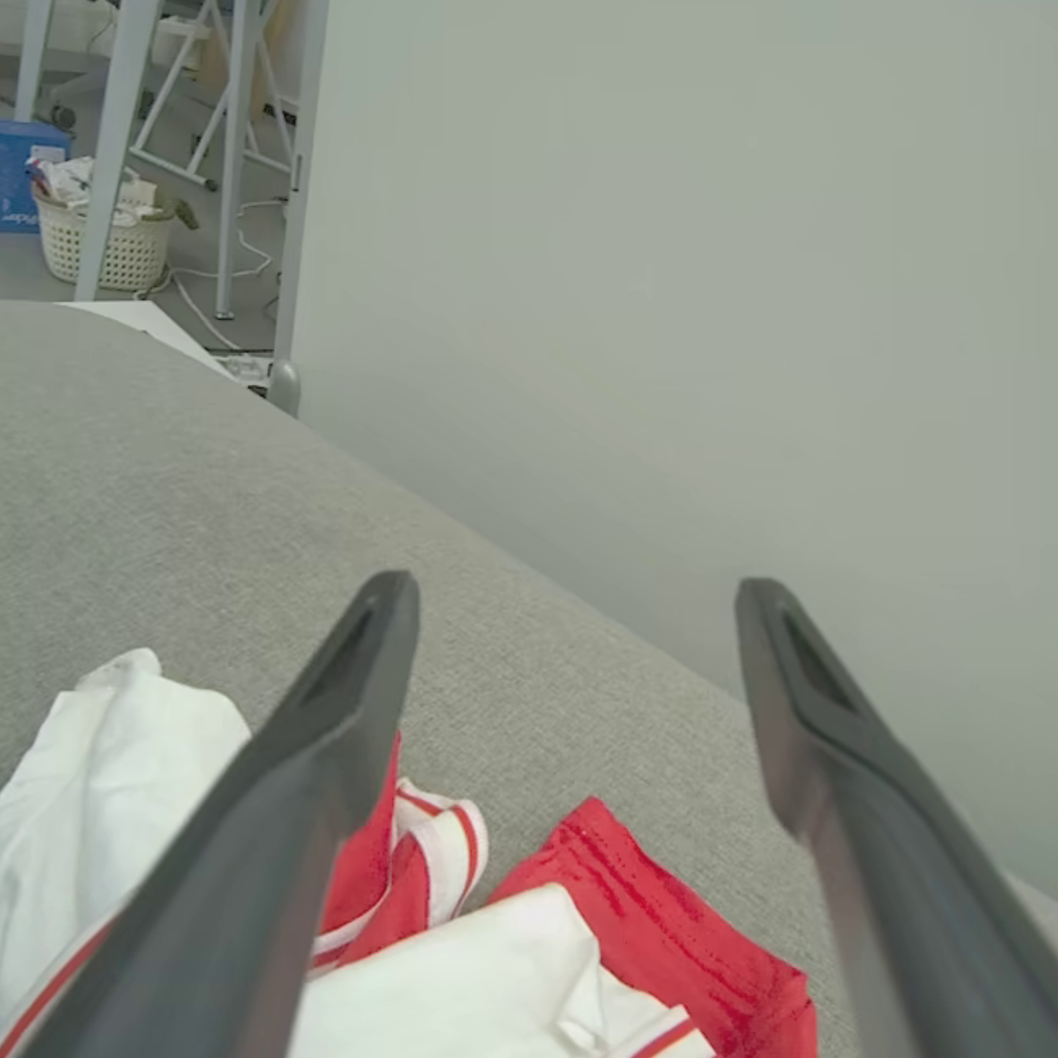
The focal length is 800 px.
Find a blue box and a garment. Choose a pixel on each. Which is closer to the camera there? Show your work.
Blue box: pixel (15, 144), depth ≈ 151.3 cm
Garment: pixel (675, 952), depth ≈ 26.3 cm
Comparison: 26.3 < 151.3
Answer: garment
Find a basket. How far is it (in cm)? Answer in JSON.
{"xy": [137, 245], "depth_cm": 145.4}
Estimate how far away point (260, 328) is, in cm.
154.6
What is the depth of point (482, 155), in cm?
64.3
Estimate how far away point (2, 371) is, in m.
0.48
